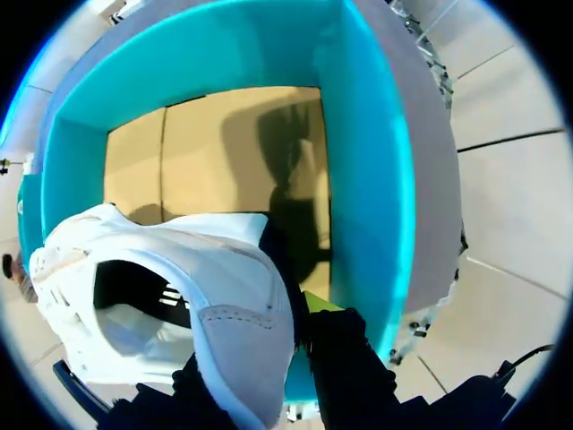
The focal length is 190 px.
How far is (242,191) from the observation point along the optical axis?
0.682 ft

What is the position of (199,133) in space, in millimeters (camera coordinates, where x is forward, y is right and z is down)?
(202, -107, -108)

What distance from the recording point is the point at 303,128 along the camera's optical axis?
0.20m

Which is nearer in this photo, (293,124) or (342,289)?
(342,289)

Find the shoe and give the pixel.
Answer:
[180, 296]

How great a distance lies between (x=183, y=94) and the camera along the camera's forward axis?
181mm

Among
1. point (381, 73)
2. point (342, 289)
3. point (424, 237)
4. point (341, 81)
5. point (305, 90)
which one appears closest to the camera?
point (381, 73)

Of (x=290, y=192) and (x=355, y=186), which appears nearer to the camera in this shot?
(x=355, y=186)

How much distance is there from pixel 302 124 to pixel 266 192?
0.294 feet

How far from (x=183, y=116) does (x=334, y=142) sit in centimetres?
19.6

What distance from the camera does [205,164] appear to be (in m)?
0.20

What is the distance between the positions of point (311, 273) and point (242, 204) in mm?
113

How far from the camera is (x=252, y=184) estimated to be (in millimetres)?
207

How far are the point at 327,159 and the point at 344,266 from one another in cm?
11.8

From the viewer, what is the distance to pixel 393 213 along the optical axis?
0.265 feet

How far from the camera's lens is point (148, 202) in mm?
210

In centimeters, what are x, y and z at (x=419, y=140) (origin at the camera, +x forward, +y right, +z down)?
(20.2, 19.1, -11.3)

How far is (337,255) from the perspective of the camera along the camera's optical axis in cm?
18.8
